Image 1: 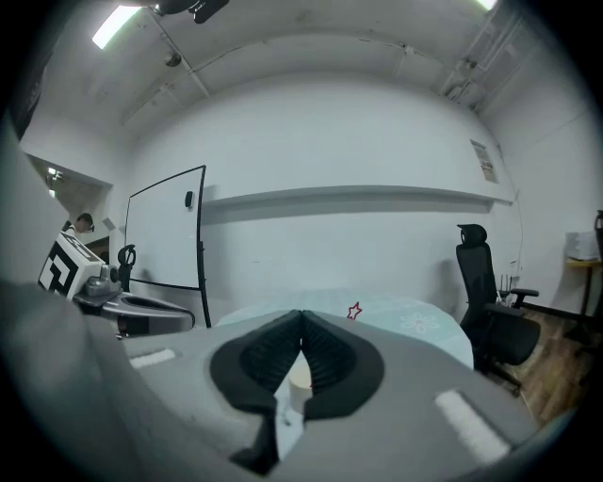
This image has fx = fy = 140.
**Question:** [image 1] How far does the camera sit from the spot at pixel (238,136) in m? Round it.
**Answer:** 1.06

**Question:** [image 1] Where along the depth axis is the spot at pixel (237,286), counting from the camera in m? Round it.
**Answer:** 1.10

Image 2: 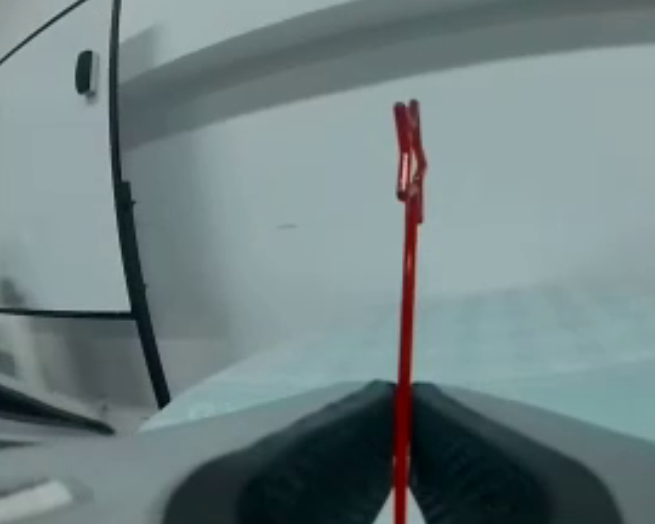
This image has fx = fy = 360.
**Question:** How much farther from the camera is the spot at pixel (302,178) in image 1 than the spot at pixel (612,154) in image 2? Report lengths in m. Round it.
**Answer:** 0.27

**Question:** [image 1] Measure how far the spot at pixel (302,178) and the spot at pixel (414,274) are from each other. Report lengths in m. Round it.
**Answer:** 1.19

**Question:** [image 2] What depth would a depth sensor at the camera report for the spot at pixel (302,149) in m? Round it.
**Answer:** 1.00

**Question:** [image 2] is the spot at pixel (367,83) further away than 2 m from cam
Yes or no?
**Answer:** No

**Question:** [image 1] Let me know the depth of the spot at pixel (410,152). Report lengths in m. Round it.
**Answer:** 0.94

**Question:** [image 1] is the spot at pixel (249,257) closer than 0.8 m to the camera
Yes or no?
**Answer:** No

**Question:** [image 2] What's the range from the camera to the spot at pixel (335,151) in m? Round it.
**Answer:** 0.96

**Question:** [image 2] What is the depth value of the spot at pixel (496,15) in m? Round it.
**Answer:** 0.74

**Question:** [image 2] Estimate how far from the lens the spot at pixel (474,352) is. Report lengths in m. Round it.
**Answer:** 0.57

